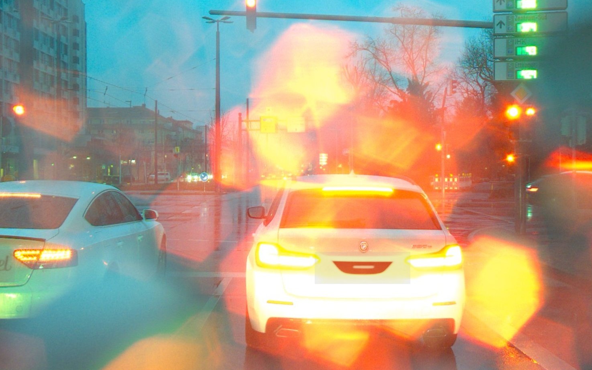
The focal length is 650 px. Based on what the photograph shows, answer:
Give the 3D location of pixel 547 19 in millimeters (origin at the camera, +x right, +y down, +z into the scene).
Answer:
(6277, -3921, 15916)

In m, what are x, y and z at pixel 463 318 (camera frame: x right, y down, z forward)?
(1.24, 0.95, 4.81)

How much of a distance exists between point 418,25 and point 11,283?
13.4 meters

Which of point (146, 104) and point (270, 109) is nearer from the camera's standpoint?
point (146, 104)

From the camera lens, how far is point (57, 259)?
518 cm

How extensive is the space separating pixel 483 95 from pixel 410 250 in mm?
12485

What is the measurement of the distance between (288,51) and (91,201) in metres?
63.6

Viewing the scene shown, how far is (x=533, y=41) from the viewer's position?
15994 mm

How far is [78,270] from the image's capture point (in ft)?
17.4

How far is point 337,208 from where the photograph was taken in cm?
491

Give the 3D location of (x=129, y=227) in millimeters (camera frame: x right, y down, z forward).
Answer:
(-1770, 428, 6979)

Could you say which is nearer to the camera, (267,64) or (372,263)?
(372,263)

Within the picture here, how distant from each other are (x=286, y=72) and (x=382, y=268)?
64881 mm

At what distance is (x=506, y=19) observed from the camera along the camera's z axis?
16.1 metres

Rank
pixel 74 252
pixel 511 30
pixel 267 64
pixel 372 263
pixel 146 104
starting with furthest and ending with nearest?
pixel 267 64 → pixel 146 104 → pixel 511 30 → pixel 74 252 → pixel 372 263

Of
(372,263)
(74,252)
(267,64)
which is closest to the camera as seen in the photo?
(372,263)

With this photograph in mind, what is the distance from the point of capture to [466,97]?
16515mm

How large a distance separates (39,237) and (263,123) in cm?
6438

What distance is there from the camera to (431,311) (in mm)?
4811

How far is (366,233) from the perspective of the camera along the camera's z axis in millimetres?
4885

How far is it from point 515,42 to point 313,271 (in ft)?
42.9

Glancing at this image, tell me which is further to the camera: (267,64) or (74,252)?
(267,64)

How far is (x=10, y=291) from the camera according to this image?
199 inches
